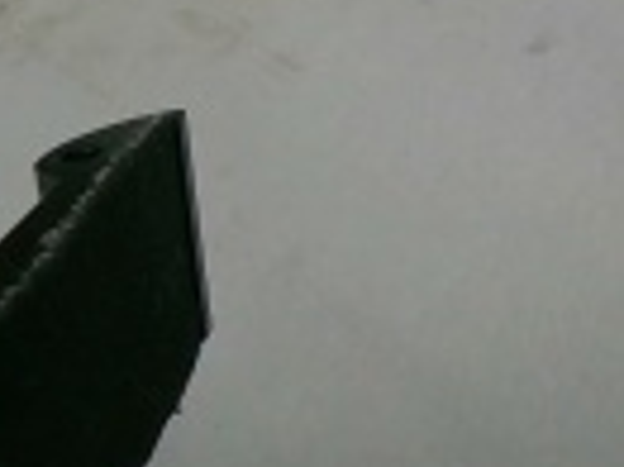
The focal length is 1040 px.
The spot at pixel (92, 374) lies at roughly 8 centimeters from the camera.
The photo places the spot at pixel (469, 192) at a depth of 15 centimeters.
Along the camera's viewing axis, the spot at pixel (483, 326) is 14 centimeters out.
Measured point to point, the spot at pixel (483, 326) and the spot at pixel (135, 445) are 6 centimeters apart.
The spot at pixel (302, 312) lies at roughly 14 centimeters from the camera.
